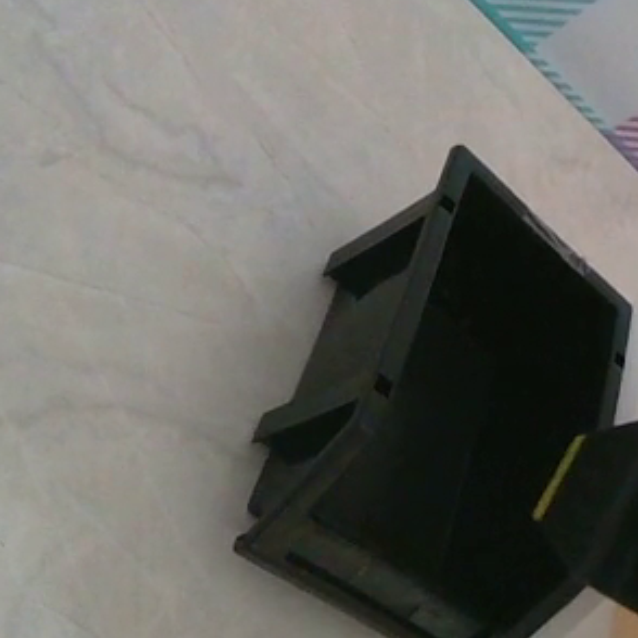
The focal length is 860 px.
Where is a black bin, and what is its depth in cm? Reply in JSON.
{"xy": [469, 352], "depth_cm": 43.7}
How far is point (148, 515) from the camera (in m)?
0.308
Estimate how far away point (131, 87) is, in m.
0.356
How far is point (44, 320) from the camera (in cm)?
30.5
